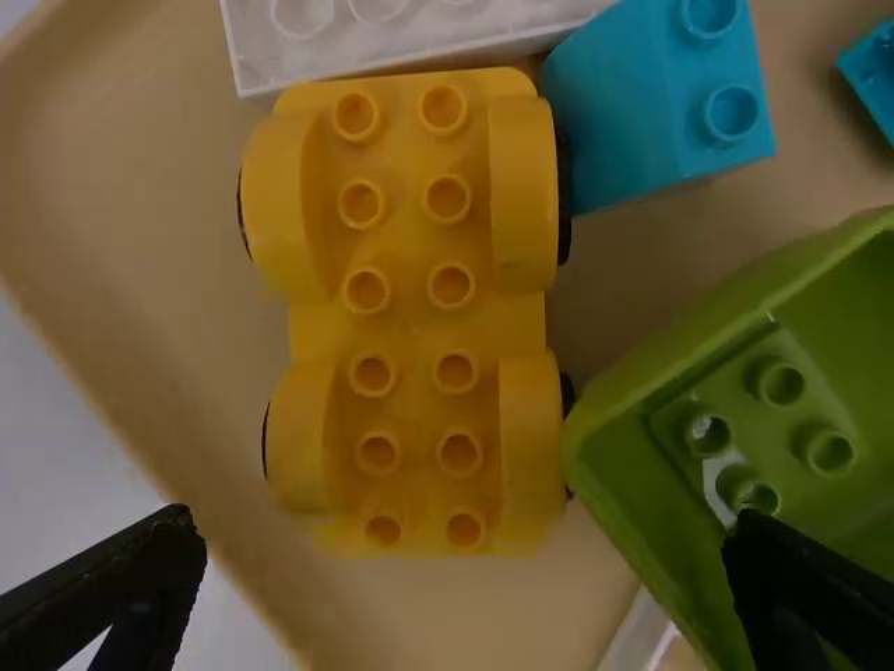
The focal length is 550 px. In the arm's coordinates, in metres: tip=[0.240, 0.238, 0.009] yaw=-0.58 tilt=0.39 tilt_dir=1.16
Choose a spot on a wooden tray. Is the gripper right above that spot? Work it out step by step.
Wooden tray: pixel (126, 281)
Going straight down, the gripper lands at: (464, 519)
Offset right in the picture ≈ -0.084 m
Offset up in the picture ≈ 0.046 m
Picture right, in the arm's axes = (cos(yaw), sin(yaw)) = (cos(-0.58), sin(-0.58)) = (0.836, -0.548)
Picture up, in the arm's axes = (-sin(yaw), cos(yaw)) = (0.548, 0.836)
Move = offset right * picture right + offset up * picture up = -0.084 * (0.836, -0.548) + 0.046 * (0.548, 0.836) = (-0.045, 0.084) m
Target = tip + move = (0.240, 0.238) + (-0.045, 0.084) = (0.195, 0.322) m
Length of the move = sqrt((-0.045)^2 + 0.084^2) = 0.095 m
Lined up (within 0.02 m)? 0.095 >= 0.02, so no
